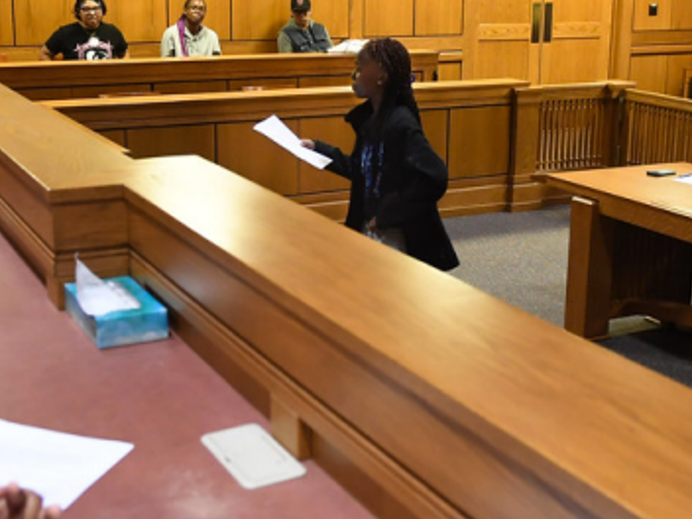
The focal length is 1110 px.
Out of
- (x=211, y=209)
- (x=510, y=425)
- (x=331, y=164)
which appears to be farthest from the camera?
(x=331, y=164)

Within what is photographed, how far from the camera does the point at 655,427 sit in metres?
1.42

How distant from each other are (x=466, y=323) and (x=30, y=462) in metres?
0.84

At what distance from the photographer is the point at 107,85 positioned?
7758 millimetres

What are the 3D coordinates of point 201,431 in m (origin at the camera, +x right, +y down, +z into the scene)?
(-0.28, 0.33, 2.16)

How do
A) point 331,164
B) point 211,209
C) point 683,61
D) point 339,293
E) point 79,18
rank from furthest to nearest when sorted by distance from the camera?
point 683,61 → point 79,18 → point 331,164 → point 211,209 → point 339,293

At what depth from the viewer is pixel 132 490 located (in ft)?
6.32

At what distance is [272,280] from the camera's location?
80.2 inches

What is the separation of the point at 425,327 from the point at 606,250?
353 centimetres

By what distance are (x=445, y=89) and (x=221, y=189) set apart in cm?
465

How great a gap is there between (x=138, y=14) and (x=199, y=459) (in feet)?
27.7

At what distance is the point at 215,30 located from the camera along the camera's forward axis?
1030 cm

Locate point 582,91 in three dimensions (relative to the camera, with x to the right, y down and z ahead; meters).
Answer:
(1.72, -1.22, 7.94)

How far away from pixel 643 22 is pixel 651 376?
38.3 ft

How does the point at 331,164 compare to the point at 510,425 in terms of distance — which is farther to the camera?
the point at 331,164

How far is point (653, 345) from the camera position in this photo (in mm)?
5220

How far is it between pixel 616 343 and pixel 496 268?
1.36 meters

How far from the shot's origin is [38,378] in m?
2.45

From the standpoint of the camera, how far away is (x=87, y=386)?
7.86 ft

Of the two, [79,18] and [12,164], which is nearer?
[12,164]

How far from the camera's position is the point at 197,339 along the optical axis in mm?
2542

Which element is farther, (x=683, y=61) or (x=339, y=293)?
(x=683, y=61)

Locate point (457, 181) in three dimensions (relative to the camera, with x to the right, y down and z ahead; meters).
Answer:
(0.77, -0.53, 7.58)
